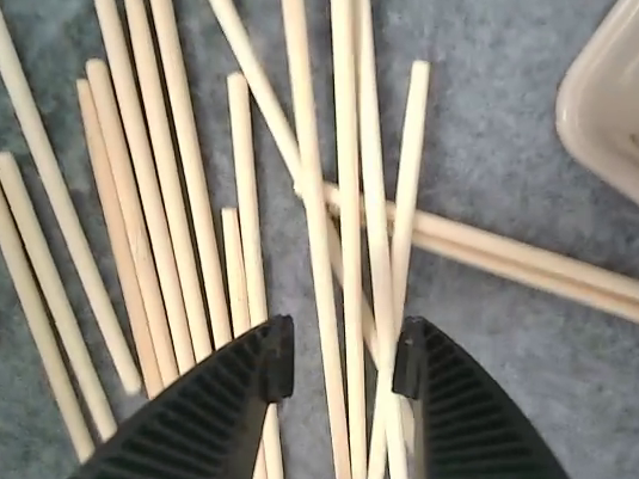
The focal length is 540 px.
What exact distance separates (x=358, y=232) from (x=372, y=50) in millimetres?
51

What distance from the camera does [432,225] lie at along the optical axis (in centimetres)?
16.0

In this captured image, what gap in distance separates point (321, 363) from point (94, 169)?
0.302 ft

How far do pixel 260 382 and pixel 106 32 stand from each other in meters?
0.106

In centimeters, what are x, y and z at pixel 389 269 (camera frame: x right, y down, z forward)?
(2.1, 0.9, 16.1)

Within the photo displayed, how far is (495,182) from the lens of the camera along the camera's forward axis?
0.162 meters

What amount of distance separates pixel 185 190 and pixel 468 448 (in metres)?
0.112

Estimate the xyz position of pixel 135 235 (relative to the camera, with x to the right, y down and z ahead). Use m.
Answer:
(-0.056, -0.001, 0.166)

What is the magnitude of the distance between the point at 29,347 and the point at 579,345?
18.0 centimetres

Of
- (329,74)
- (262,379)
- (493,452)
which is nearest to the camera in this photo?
(493,452)

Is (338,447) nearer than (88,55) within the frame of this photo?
No

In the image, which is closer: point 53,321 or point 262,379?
point 262,379

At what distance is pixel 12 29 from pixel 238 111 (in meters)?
0.067

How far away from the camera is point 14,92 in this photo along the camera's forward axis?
6.18 inches

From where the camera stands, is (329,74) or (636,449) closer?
(329,74)

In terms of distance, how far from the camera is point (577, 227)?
165 millimetres

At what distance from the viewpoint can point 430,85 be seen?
156 mm

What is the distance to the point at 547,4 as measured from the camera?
15.0 centimetres

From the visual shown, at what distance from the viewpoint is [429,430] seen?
0.091 meters

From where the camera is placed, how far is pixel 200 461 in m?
0.087

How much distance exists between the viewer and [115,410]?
0.603ft

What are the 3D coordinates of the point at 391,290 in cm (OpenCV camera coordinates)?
(2.2, 1.6, 16.3)

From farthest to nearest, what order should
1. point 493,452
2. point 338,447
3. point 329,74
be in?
point 338,447 → point 329,74 → point 493,452
